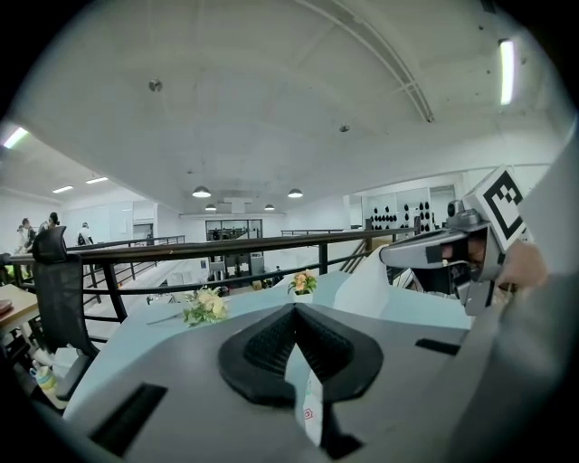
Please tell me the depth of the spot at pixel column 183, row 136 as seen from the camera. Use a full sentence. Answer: The camera depth at the spot at pixel column 183, row 136 is 2.31 m.
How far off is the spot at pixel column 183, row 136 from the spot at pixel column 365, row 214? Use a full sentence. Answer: The segment joining the spot at pixel column 365, row 214 and the spot at pixel column 183, row 136 has a length of 6.43 m.
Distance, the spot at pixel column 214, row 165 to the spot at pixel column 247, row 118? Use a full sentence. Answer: Taking depth into account, the spot at pixel column 214, row 165 and the spot at pixel column 247, row 118 are 2.15 m apart.
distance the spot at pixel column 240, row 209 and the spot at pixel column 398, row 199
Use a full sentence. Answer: A straight line from the spot at pixel column 240, row 209 to the spot at pixel column 398, row 199 would be 6.53 m long.
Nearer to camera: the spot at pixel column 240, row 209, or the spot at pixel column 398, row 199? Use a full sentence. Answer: Comparing how far the spot at pixel column 240, row 209 and the spot at pixel column 398, row 199 are from the camera, the nearer is the spot at pixel column 398, row 199.
